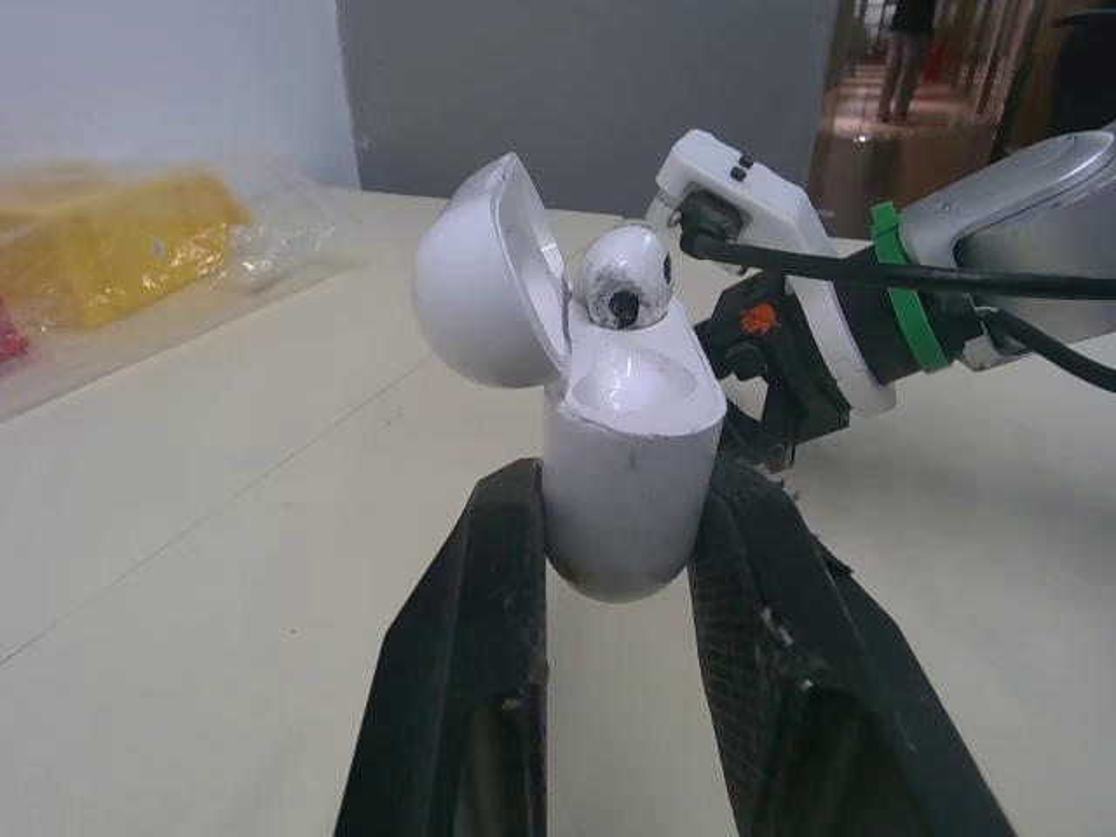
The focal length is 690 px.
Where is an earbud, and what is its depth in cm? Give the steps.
Position in the image: (630, 283)
Edges: (585, 276), (672, 276)
Span in the image = 672 − 585 = 87 px
Real span ≈ 1.1 cm
Depth = focal length × real span / span in the image = 690 × 1.1 / 87 = 8.7 cm
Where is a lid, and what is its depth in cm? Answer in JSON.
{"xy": [490, 286], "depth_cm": 7.0}
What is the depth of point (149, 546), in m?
0.257
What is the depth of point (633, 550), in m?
0.079
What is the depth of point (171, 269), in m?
0.453
